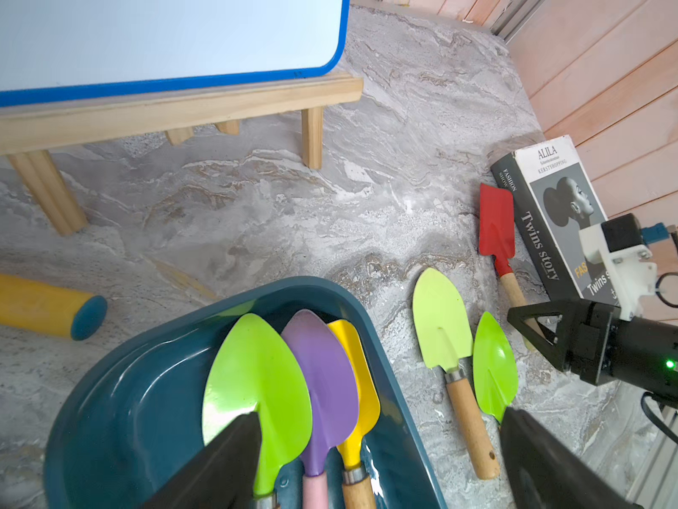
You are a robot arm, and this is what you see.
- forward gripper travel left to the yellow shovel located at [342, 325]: 11 cm
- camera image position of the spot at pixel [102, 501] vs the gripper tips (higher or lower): lower
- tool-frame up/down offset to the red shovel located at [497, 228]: 5 cm down
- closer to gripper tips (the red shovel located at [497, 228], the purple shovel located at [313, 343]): the purple shovel
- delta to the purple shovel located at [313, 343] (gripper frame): 5 cm to the left, 6 cm down and 10 cm forward
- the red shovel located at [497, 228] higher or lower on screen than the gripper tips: higher
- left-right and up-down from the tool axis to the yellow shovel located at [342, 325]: 3 cm to the left and 5 cm down
